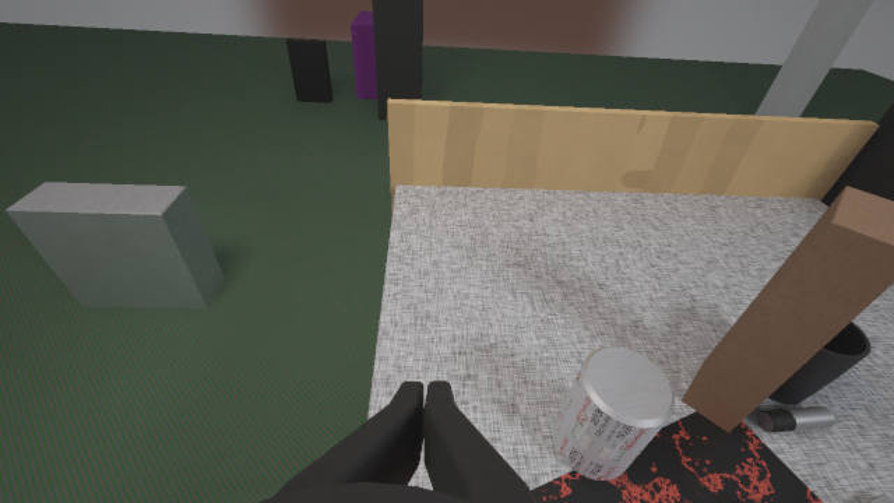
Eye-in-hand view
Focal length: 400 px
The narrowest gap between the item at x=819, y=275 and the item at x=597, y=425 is 87 mm.
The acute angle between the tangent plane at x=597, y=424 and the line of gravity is 0 deg.
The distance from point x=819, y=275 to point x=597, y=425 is 201 mm.
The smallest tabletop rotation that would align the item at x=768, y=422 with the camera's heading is 81 deg.
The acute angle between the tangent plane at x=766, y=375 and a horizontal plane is 90 deg.
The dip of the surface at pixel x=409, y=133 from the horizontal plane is 90 deg.
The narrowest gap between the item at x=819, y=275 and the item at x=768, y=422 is 14 mm.
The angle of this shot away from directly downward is 50 deg.
